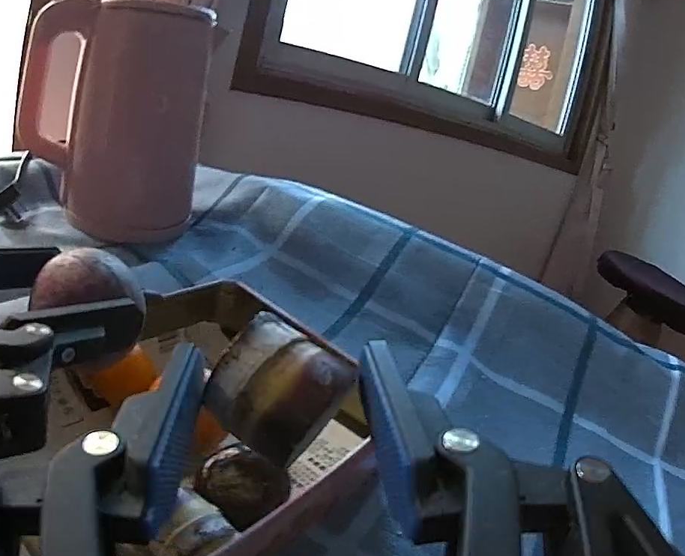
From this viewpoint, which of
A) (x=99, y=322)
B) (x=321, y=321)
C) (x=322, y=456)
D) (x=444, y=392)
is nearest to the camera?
(x=99, y=322)

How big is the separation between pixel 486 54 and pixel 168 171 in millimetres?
1669

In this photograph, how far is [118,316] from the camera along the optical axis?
14.0 centimetres

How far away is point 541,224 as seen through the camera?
2210 mm

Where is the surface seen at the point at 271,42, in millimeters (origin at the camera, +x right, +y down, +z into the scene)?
(-180, -642, 1125)

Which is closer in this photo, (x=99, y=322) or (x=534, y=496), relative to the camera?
(x=534, y=496)

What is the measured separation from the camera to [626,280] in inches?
68.87

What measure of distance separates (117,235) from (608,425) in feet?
1.55

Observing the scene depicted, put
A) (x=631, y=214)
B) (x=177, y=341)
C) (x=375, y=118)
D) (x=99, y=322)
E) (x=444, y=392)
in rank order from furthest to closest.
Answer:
(x=631, y=214) → (x=375, y=118) → (x=444, y=392) → (x=177, y=341) → (x=99, y=322)

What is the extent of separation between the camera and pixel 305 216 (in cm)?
46.6

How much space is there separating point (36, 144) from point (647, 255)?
2.69 m

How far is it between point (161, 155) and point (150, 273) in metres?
0.12

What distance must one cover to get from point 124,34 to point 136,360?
0.941ft

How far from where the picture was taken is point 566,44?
6.269ft

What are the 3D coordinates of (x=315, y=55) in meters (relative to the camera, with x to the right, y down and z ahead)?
(-0.066, -0.647, 1.230)

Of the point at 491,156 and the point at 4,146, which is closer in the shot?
the point at 4,146

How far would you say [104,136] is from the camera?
361 mm

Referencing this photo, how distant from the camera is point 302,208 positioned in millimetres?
473

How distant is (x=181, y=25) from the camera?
339 millimetres

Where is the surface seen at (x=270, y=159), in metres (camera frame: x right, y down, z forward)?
(-0.201, -0.336, 1.268)

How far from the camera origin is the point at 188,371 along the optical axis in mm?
103

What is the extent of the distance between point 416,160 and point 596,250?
1.49 m

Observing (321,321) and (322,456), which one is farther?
(321,321)
